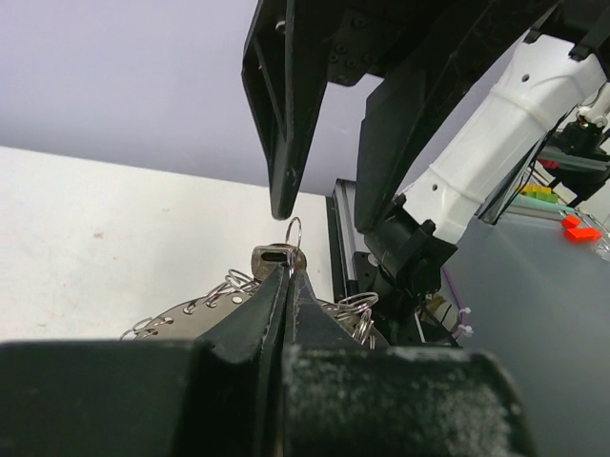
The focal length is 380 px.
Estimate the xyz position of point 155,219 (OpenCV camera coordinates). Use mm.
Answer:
(-212, -19, 539)

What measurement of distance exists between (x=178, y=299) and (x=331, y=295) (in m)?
0.189

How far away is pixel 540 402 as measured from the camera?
16.56 inches

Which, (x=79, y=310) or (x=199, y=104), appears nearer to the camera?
(x=79, y=310)

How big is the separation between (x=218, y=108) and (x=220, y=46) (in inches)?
3.80

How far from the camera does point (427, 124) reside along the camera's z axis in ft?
0.508

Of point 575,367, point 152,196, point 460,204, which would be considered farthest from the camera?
point 152,196

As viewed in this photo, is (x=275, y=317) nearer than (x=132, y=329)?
Yes

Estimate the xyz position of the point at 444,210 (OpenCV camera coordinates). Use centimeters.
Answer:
(13.8, -2.1, 36.4)

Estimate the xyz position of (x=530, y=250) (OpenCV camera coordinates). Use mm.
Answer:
(407, 32, 664)

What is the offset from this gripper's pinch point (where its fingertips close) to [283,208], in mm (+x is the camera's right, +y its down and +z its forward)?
(-4, -28, 15)

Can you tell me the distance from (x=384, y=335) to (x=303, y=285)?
35.9 centimetres

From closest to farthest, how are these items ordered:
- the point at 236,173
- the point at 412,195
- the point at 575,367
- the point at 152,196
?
the point at 412,195, the point at 575,367, the point at 152,196, the point at 236,173

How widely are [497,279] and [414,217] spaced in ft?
0.946

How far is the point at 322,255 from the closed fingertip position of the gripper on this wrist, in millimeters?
399

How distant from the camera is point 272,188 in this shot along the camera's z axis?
0.173 metres

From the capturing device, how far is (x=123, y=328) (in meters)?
0.394

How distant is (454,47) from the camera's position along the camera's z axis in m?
0.135

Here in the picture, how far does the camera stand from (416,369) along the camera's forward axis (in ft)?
0.106

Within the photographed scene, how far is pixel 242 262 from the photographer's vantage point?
1.657 ft

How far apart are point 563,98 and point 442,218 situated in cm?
14.1

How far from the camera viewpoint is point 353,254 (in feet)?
1.808

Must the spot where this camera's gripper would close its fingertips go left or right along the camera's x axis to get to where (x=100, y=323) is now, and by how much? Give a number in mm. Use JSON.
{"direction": "left", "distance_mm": 210}

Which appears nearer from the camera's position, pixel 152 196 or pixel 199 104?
pixel 152 196

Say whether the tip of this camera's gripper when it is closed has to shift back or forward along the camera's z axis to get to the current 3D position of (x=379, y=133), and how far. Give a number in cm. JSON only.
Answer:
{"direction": "forward", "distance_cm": 2.5}

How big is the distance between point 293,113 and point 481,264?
0.557 metres

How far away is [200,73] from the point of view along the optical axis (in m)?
0.589
